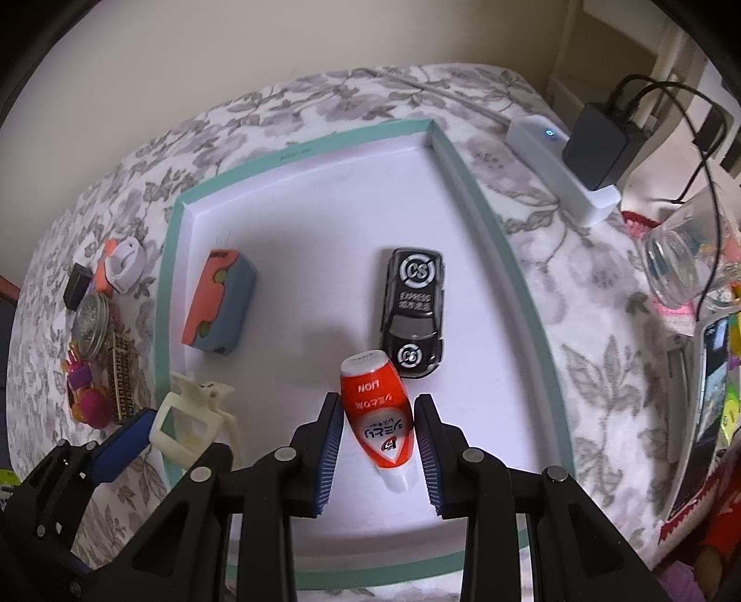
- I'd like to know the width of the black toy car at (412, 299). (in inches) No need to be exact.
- 1 in
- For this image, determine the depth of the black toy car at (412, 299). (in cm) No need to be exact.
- 14 cm
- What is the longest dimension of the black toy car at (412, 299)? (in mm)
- 68 mm
